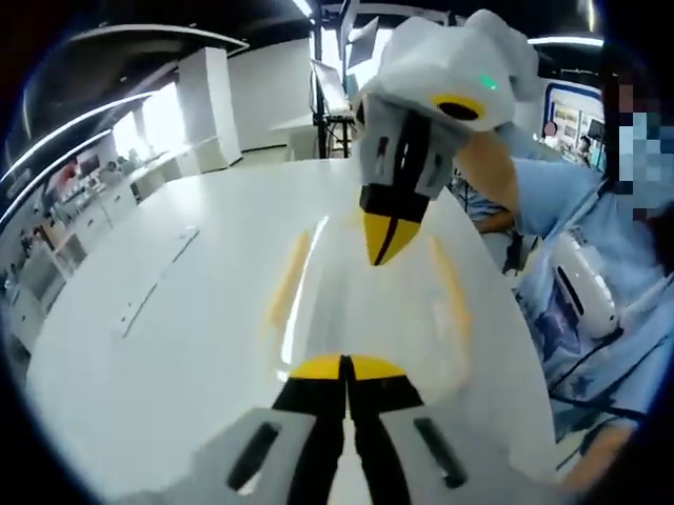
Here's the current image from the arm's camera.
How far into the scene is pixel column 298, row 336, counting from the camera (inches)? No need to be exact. 9 inches
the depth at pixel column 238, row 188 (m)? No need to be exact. 0.59 metres
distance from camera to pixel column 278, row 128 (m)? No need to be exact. 1.98 metres
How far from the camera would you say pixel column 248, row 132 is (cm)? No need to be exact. 419 centimetres
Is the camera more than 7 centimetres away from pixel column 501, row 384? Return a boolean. True
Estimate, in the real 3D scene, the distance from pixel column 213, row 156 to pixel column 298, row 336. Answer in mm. 4382 millimetres
